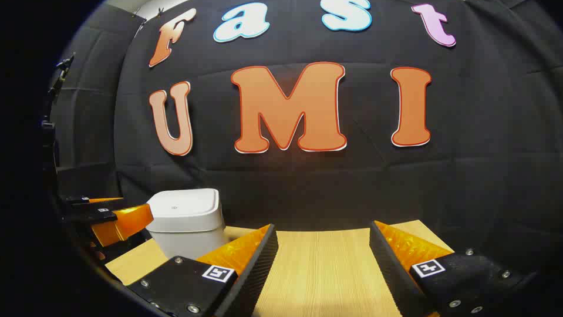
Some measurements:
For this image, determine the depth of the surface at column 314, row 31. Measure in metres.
roughly 0.514 metres
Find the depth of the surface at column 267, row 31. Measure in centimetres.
roughly 54.3 centimetres
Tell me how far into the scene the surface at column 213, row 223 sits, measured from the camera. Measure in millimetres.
roughly 426 millimetres
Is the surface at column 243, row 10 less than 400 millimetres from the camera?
no
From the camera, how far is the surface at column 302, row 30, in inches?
roughly 20.5 inches
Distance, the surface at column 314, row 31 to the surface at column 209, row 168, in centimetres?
roughly 70.2 centimetres
